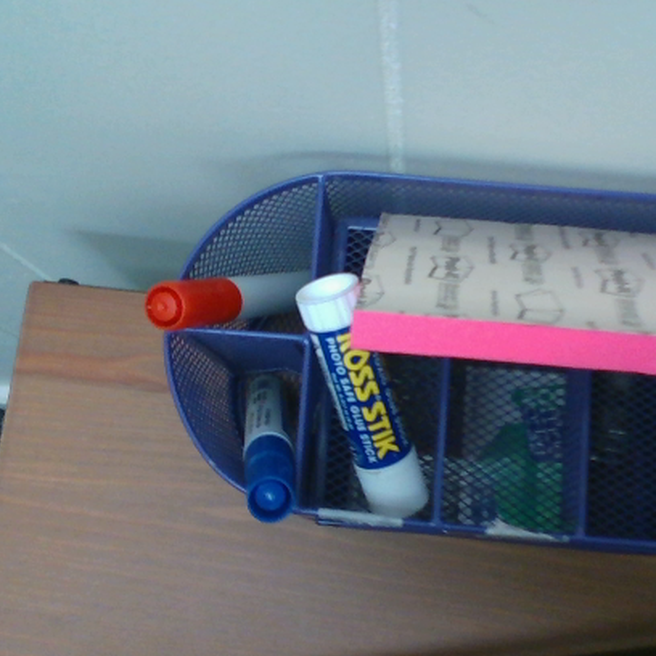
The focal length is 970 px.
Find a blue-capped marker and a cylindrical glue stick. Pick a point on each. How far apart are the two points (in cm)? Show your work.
Blue-capped marker: at (269, 459), depth ~ 29.0 cm
Cylindrical glue stick: at (386, 463), depth ~ 31.3 cm
Difference in the image plane ~ 3.5 cm
Depth difference = 31.3 - 29.0 = 2.3 cm
Straight-line distance = sqrt(difference in the image plane**2 + depth difference**2) = sqrt(3.5**2 + 2.3**2) = 4.2 cm
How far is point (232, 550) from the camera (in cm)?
40.4
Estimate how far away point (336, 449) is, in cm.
34.1
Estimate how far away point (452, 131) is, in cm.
31.2
